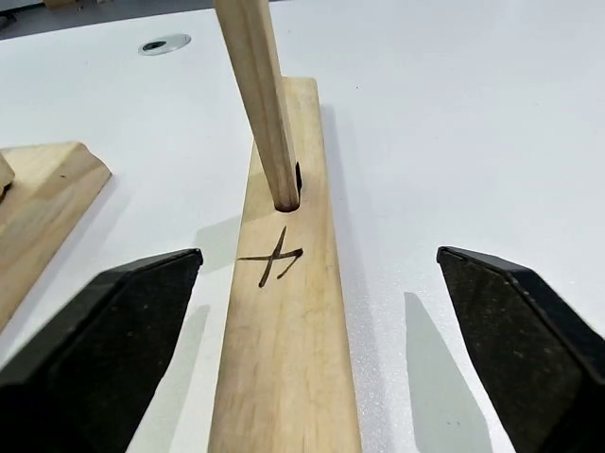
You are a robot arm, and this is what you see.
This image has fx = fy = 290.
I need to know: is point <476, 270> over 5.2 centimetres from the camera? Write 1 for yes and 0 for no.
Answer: 1
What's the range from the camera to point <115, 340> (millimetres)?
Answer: The depth is 60 millimetres.
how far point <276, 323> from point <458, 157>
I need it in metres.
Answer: ~0.140 metres
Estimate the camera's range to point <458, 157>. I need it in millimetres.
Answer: Depth: 163 millimetres.
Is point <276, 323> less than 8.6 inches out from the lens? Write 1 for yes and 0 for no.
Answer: 1
